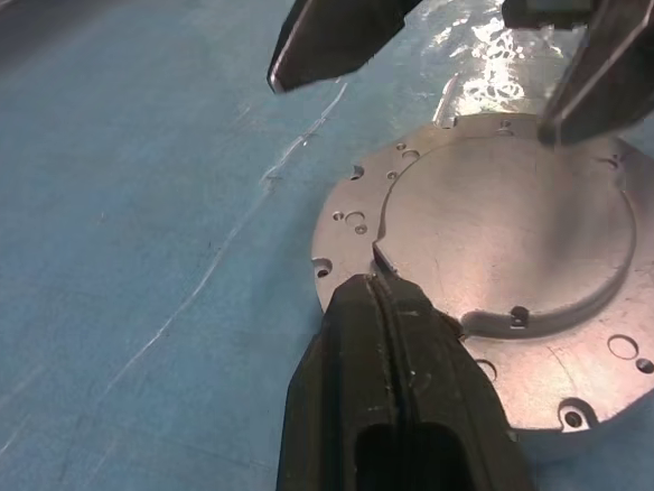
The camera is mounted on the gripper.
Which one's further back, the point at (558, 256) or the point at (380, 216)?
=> point at (380, 216)
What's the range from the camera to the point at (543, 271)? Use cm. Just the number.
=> 10.1
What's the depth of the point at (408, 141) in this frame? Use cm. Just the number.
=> 14.2
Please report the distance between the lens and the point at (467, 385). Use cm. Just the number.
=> 6.5
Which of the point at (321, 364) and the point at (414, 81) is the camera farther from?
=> point at (414, 81)
